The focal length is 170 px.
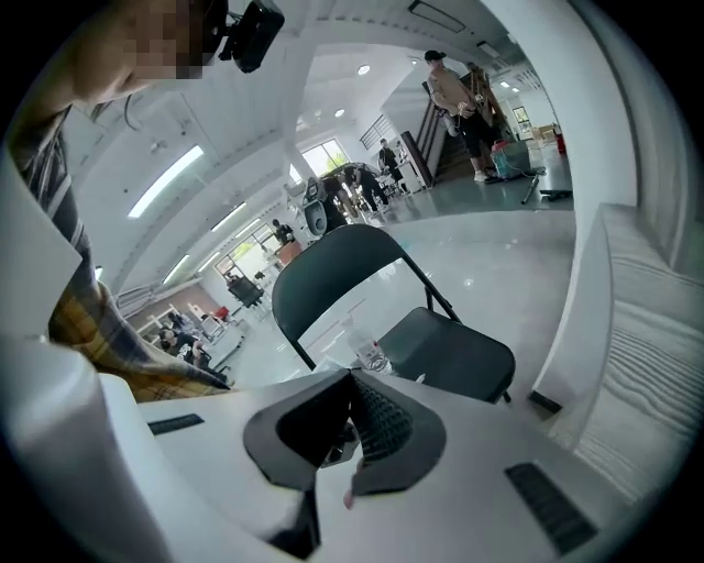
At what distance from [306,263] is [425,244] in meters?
1.853

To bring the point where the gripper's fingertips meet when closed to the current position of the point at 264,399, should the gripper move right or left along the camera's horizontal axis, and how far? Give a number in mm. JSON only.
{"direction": "left", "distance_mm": 34}

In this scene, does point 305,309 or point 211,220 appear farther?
point 211,220

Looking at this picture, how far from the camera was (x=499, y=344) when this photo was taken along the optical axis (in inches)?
12.69

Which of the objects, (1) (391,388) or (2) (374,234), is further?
(2) (374,234)

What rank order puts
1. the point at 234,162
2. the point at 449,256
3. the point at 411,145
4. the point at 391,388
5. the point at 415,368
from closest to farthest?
the point at 391,388 → the point at 415,368 → the point at 449,256 → the point at 234,162 → the point at 411,145

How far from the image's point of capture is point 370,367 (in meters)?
0.415

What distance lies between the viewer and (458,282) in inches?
47.43

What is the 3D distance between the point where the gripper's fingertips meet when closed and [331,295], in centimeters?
38.8

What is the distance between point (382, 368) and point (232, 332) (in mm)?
3420

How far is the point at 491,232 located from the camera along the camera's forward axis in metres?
1.172

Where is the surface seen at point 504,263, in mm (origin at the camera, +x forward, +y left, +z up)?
(1008, -1159, 171)

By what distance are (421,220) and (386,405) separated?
6.898ft

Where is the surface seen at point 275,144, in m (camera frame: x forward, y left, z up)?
(2.492, 1.503, 2.752)

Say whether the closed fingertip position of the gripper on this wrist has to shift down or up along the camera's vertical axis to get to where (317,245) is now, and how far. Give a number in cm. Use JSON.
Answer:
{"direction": "up", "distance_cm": 17.8}

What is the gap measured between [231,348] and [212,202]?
3103 mm

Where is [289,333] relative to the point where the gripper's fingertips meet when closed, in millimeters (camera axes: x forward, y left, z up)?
(355, 178, -88)

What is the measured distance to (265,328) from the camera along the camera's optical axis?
2738 millimetres

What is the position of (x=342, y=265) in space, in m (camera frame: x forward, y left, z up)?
(0.499, 0.031, 0.061)

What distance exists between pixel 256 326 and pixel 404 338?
3.465 meters

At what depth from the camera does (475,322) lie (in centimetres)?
87.4

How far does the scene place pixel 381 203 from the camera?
3371 mm

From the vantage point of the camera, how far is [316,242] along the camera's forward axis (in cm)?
51.4

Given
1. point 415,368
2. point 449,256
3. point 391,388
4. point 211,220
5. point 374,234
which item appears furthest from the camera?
point 211,220

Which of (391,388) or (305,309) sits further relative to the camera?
(305,309)

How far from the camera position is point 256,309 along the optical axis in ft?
11.608
